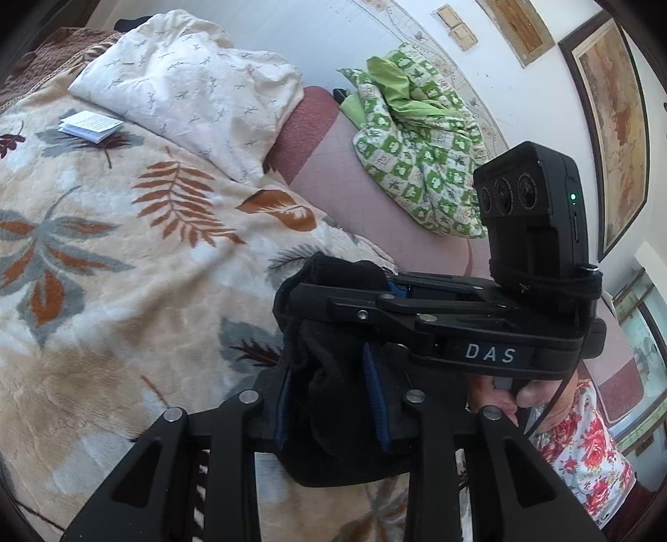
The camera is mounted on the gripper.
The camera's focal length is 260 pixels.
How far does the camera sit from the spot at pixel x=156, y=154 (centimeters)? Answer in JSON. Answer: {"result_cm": 24.5}
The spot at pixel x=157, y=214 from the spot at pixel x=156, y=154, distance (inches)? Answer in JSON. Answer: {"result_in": 4.5}
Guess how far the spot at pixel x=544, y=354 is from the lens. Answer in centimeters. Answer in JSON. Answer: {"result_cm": 6.7}
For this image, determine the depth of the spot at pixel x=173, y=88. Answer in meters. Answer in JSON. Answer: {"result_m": 0.234}
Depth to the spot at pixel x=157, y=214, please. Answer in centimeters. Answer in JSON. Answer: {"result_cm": 21.0}
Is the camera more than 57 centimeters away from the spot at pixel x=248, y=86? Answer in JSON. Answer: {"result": false}
